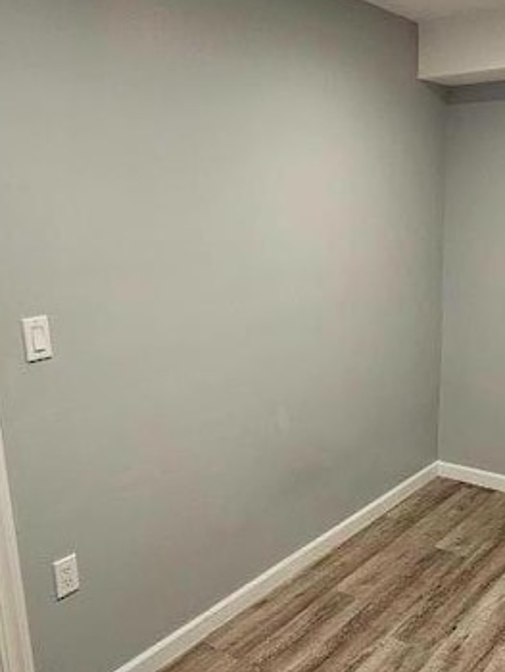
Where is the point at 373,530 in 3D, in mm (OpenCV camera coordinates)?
(605, 954, 3146)

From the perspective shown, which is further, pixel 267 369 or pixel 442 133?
pixel 442 133

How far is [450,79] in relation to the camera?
3141mm

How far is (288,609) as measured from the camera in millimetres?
2556

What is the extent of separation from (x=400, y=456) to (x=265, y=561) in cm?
107

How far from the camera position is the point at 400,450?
3.40 meters

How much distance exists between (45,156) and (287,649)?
176 cm

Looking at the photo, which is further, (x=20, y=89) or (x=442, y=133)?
(x=442, y=133)

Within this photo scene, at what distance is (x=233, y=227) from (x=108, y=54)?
0.67 metres

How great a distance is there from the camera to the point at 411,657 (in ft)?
7.21

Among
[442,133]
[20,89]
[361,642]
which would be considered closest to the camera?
[20,89]

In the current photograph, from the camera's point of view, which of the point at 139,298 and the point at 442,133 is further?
the point at 442,133

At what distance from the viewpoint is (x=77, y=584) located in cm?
204

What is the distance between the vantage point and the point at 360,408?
10.1ft

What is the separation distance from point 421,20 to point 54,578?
2.74 meters

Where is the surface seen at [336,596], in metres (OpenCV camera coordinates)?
(0.36, 1.05, 2.61)

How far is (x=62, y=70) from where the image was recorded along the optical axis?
1.89m

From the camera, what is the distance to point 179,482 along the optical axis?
2312 millimetres

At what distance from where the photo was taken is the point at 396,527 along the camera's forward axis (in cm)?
317

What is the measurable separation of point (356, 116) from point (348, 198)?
1.13 feet

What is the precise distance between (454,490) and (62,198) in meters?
2.58

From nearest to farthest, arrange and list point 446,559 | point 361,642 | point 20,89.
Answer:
point 20,89 < point 361,642 < point 446,559

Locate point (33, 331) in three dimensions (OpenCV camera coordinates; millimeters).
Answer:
(-562, -5, 1900)
